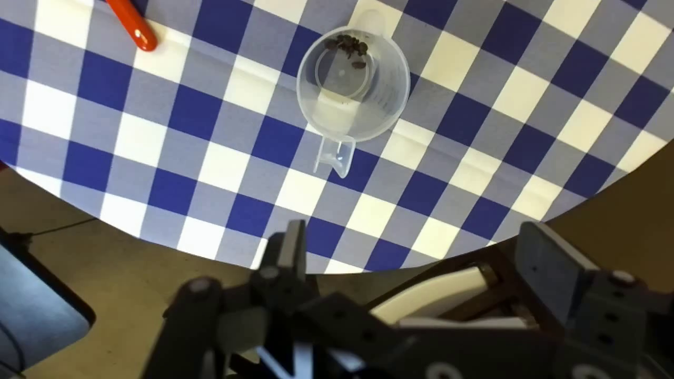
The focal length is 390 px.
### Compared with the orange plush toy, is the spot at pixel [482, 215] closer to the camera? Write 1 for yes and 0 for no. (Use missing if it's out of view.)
missing

